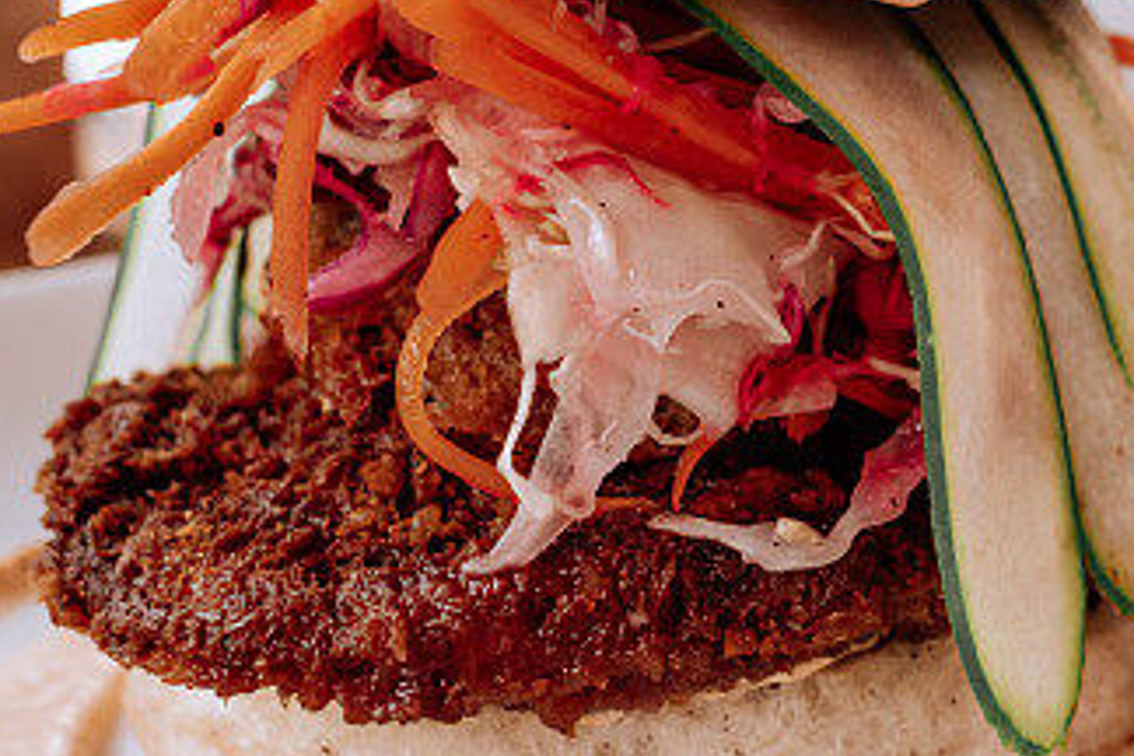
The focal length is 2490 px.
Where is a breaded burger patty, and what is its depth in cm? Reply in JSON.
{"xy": [390, 547], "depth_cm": 23.7}
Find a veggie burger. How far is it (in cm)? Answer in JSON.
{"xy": [638, 138], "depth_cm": 23.9}
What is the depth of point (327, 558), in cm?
23.7
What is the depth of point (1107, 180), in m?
0.26
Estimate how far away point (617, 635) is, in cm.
23.1
